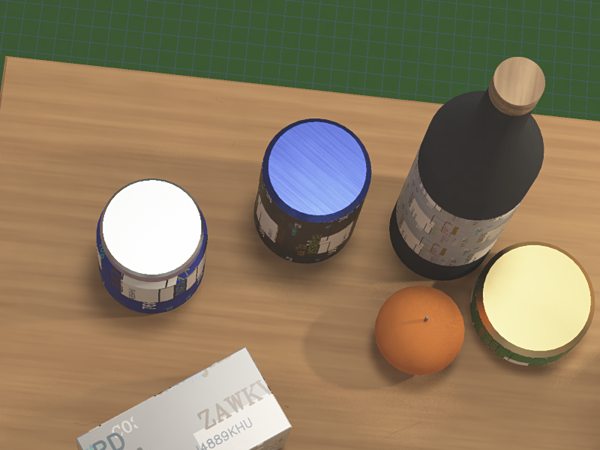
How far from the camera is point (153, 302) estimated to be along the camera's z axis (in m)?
1.286

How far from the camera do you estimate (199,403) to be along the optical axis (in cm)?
123.3

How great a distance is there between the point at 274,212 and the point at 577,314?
0.756ft

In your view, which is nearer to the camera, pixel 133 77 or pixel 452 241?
pixel 452 241

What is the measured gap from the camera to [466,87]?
2214 millimetres

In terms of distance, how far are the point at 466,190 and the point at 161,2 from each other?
111.4cm

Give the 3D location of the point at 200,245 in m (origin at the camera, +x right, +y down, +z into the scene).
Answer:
(-0.066, 0.014, 1.243)

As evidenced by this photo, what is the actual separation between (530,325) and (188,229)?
25.3 centimetres

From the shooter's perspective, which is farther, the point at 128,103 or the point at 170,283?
the point at 128,103

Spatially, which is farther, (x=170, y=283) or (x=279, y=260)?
(x=279, y=260)

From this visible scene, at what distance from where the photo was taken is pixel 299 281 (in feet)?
4.387

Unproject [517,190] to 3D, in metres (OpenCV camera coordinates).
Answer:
(0.136, -0.022, 1.166)

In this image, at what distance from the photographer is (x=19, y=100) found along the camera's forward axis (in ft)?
4.462

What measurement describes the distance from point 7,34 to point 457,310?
3.423 feet

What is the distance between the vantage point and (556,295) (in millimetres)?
1312

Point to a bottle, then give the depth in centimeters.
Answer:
(470, 174), 115.1 centimeters

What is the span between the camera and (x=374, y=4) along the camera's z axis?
2235 mm

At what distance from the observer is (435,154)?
3.826 feet
